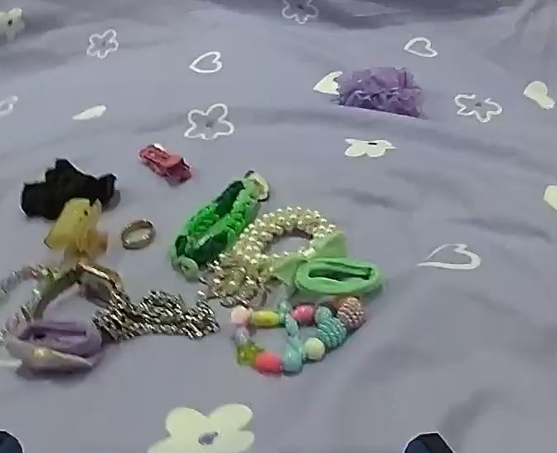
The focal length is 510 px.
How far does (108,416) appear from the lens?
0.218 metres

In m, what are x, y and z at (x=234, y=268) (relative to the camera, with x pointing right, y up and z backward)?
(-0.026, -0.025, -0.301)

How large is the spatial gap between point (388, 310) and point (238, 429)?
0.346 feet

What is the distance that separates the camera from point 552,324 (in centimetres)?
25.0

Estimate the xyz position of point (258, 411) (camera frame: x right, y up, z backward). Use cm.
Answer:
(-0.8, -8.1, -21.5)

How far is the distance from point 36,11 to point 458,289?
62.6cm

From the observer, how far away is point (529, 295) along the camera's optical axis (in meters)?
0.276

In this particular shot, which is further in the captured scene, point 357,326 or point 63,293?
point 63,293

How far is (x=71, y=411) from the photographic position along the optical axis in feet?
0.728

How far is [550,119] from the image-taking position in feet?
1.673

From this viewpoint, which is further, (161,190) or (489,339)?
(161,190)

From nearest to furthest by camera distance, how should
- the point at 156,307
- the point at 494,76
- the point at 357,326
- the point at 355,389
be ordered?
the point at 355,389, the point at 357,326, the point at 156,307, the point at 494,76

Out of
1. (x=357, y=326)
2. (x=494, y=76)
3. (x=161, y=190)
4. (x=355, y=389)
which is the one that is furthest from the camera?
(x=494, y=76)

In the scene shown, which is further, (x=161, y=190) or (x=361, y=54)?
(x=361, y=54)

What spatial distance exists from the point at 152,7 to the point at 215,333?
0.503 m

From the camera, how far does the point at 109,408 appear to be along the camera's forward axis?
223 mm

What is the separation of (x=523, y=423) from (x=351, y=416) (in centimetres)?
8.0

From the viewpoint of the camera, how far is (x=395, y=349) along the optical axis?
240mm

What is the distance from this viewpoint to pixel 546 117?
0.514m

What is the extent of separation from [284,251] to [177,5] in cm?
44.2

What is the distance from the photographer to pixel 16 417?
218 millimetres

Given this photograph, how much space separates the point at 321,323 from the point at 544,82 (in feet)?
1.617

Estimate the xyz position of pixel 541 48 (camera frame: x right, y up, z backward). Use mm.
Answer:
(340, 234, -565)
